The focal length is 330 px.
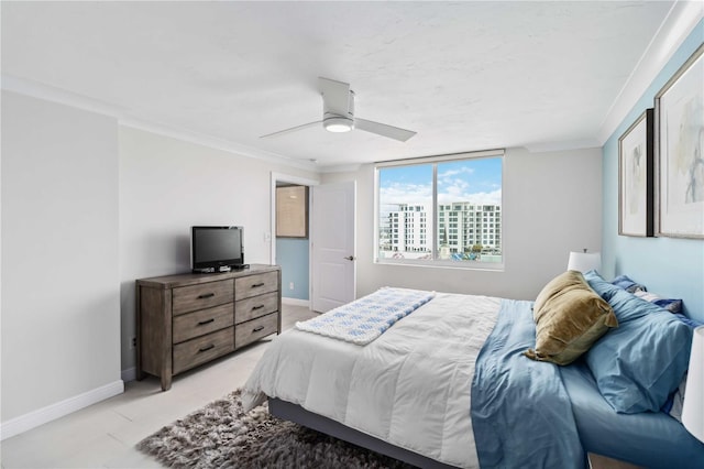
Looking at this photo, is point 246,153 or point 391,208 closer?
point 246,153

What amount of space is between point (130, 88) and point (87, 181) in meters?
0.82

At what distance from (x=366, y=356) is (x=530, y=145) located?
343cm

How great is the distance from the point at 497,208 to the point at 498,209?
0.02 metres

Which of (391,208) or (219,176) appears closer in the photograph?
(219,176)

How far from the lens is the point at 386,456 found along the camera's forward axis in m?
1.94

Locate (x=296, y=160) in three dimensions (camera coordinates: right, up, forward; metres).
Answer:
(-0.83, 1.11, 4.89)

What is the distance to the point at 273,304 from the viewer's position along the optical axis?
3.94 meters

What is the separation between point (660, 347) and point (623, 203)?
1.83m

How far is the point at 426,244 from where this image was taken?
485cm

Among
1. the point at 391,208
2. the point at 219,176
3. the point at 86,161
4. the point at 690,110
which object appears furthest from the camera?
the point at 391,208

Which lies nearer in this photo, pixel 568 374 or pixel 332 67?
pixel 568 374

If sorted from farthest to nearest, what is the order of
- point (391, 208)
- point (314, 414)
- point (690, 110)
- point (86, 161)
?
point (391, 208)
point (86, 161)
point (314, 414)
point (690, 110)

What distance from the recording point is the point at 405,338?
2.08 metres

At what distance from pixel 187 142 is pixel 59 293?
5.99 ft

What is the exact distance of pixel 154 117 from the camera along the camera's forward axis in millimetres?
3002

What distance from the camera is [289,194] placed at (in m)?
5.97

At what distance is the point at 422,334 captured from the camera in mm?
2160

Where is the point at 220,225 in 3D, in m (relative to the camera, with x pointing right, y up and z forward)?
(-1.56, 0.11, 3.91)

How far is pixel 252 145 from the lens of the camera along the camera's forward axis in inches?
161

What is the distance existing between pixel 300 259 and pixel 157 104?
3.56 metres

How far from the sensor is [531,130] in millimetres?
3369

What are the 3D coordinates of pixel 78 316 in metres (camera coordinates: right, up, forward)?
(-2.12, -0.63, 2.54)
